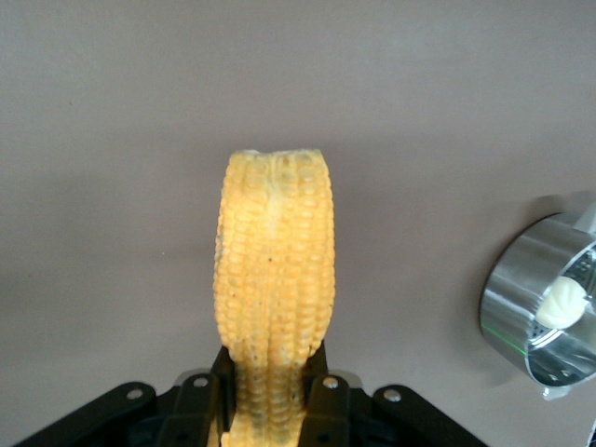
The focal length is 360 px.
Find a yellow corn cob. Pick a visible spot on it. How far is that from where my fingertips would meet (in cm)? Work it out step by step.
Where the fingertips would meet: pixel (276, 356), depth ≈ 16.4 cm
Yellow corn cob: pixel (274, 281), depth ≈ 12.2 cm
Forward = object depth − fingertip depth = 12.2 − 16.4 = -4.2 cm
Right of the fingertips ≈ 0.2 cm
Down from the fingertips ≈ -4.1 cm
Total distance = √(forward² + right² + down²) = √((-4.2)² + 0.2² + (-4.1)²) = 5.9 cm
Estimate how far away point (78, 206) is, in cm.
30.2
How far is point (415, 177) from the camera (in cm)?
40.4
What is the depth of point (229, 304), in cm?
12.6
